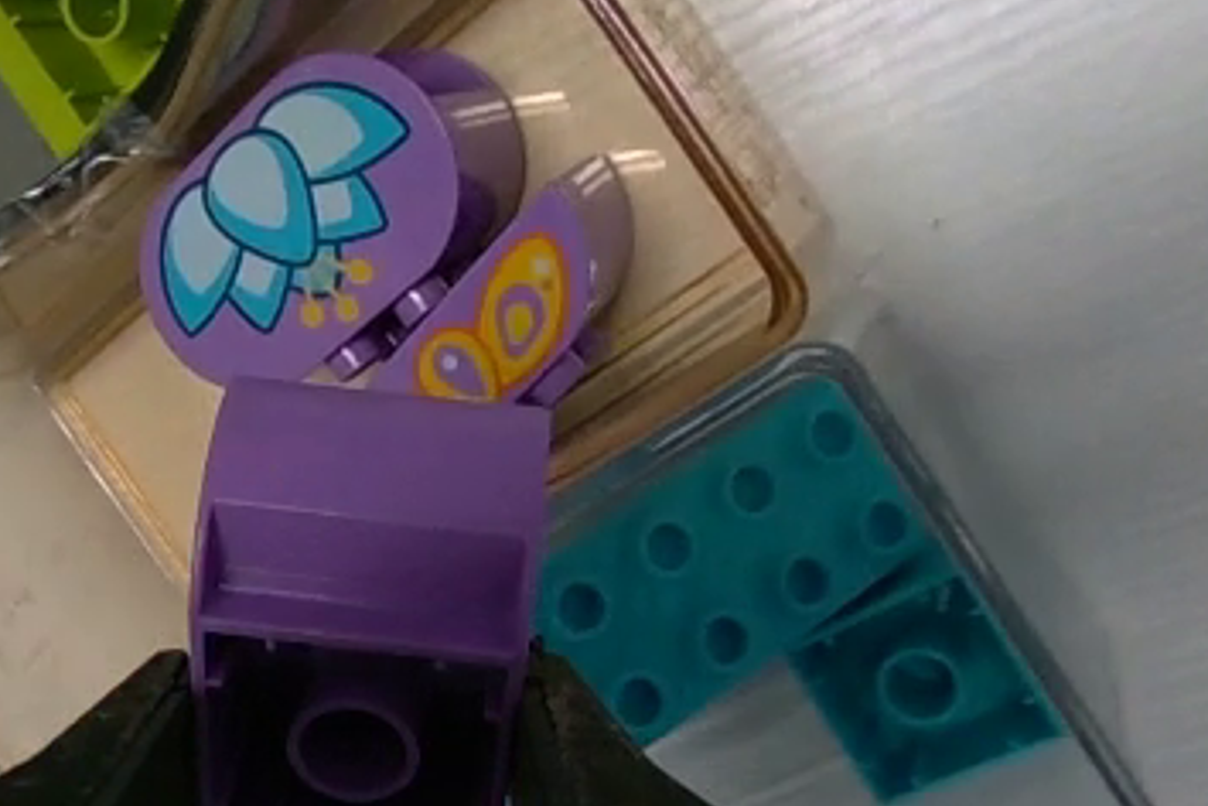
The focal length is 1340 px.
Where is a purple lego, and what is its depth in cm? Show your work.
Pixel: (370, 520)
Opposite edges: (193, 628), (522, 666)
Size in pixels = sqrt((522 - 193)**2 + (666 - 628)**2) = 331 px
True size ~ 3.1 cm
Depth = focal length * true size / size in pixels = 1340 * 3.1 / 331 = 12.5 cm
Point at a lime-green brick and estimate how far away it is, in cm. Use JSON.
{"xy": [73, 15], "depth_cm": 23.1}
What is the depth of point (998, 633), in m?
0.200
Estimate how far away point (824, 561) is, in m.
0.200
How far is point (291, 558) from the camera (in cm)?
12.6
